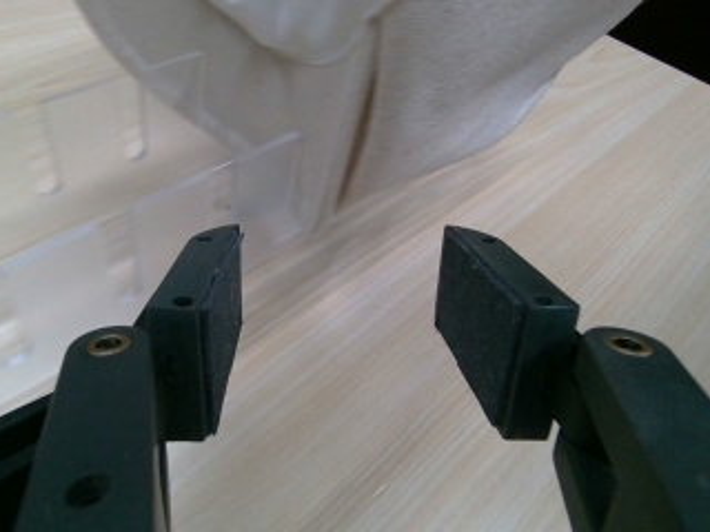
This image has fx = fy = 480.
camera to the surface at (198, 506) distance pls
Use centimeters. 15.3cm
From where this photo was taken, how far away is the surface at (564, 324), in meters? 0.081m
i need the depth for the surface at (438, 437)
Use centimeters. 18.5cm
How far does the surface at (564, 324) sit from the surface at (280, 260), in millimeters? 156mm
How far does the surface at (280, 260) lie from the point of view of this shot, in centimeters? 22.1cm
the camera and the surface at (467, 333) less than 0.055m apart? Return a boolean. false
